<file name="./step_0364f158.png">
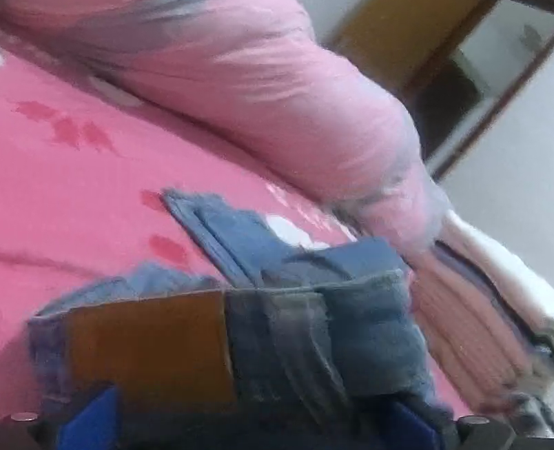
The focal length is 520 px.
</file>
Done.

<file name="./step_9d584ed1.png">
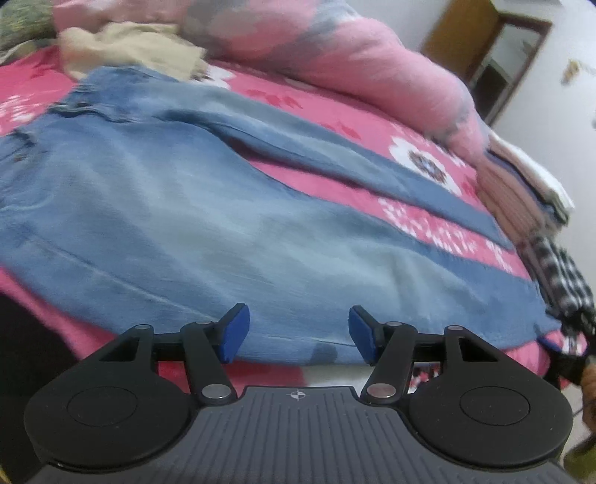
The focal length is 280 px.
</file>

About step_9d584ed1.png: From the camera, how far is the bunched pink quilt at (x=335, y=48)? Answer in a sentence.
It's 0.56 meters away.
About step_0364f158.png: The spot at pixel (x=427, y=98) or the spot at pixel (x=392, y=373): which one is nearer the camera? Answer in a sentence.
It looks like the spot at pixel (x=392, y=373) is nearer.
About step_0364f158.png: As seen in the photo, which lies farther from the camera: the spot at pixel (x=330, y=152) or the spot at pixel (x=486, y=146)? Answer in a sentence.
The spot at pixel (x=486, y=146) is more distant.
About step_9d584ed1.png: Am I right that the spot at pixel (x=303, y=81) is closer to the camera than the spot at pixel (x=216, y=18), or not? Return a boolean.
False
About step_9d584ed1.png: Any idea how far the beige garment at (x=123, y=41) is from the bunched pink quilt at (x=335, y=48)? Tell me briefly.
Looks like 0.48 meters.
